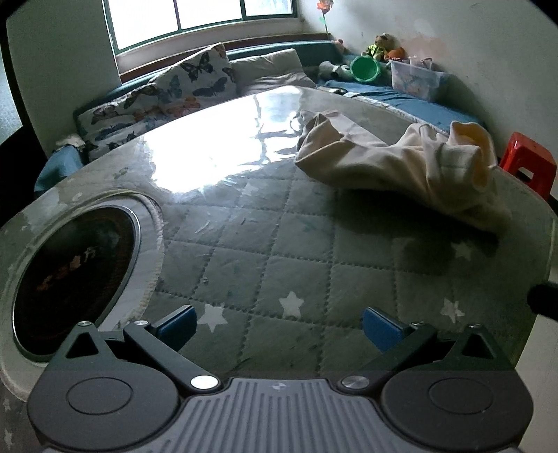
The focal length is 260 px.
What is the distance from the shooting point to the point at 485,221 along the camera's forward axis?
7.80 inches

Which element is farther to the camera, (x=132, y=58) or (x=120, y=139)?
(x=132, y=58)

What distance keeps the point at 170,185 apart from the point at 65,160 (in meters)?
1.228

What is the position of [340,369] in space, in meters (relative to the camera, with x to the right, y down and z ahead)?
(0.037, 0.078, 0.145)

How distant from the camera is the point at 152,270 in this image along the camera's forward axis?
0.214 metres

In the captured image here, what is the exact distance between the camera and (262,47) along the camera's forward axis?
5.522ft

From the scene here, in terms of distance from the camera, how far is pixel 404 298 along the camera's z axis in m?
0.173

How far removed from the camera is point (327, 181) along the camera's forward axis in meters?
0.246

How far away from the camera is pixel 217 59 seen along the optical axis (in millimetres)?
1467

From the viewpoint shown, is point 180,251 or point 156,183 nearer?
point 180,251

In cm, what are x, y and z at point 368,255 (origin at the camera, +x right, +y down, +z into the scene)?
(7.1, 1.0, 20.3)

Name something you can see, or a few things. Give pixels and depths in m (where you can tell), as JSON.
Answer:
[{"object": "round quilted table", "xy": [279, 251], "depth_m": 0.216}, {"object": "dark round cooktop", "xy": [70, 272], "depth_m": 0.227}, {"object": "crumpled cream garment", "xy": [401, 164], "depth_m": 0.210}, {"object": "red stool", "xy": [528, 160]}]

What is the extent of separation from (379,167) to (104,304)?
0.281 meters

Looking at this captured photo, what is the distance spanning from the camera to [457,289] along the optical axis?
17.1 centimetres

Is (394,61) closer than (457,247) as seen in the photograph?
No

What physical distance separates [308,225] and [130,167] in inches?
13.28

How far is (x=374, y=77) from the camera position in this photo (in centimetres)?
164.6

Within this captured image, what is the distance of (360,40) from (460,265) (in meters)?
2.595
